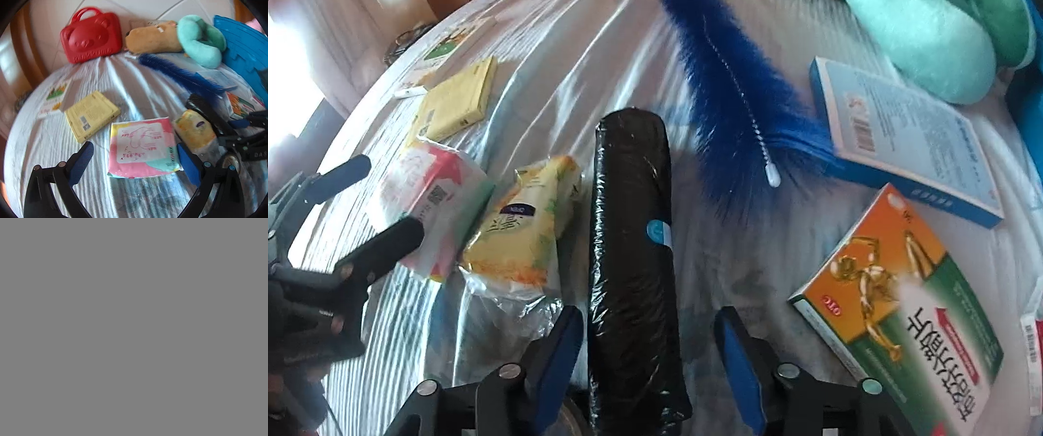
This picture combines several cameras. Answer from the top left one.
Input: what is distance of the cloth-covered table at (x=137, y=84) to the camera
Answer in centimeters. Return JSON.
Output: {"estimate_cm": 26.2}
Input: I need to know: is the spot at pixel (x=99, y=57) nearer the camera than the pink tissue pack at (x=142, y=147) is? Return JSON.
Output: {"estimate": false}
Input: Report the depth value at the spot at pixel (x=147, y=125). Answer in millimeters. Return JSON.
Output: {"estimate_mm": 128}
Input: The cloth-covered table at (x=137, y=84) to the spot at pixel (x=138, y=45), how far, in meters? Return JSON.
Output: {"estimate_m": 0.240}
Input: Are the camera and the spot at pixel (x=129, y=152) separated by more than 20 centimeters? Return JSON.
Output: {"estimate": false}
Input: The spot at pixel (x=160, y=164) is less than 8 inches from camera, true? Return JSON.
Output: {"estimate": true}
